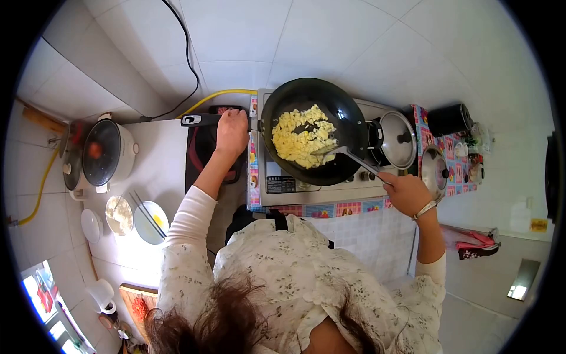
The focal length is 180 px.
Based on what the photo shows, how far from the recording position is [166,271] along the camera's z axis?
0.677 feet

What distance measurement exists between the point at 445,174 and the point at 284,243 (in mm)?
862

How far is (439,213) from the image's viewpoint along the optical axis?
51.11 inches

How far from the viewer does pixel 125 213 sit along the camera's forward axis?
436 mm

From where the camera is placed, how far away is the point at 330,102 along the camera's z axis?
510 millimetres

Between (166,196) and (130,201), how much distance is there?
146 mm

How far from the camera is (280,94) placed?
45.9cm

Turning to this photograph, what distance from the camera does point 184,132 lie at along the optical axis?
558mm

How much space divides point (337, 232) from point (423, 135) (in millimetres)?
1062

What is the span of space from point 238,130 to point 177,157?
0.327m

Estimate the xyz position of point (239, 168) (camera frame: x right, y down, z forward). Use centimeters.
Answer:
(-21.3, -4.1, 88.5)

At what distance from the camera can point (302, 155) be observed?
547 millimetres

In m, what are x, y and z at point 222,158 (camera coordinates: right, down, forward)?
(-0.125, -0.040, 0.368)

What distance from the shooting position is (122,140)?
1.371ft

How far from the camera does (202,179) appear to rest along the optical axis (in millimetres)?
354

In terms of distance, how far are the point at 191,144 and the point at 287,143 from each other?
602 mm

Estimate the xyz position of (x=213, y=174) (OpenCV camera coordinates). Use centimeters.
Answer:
(-14.2, -0.5, 35.9)

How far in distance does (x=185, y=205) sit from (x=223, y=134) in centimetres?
17.0
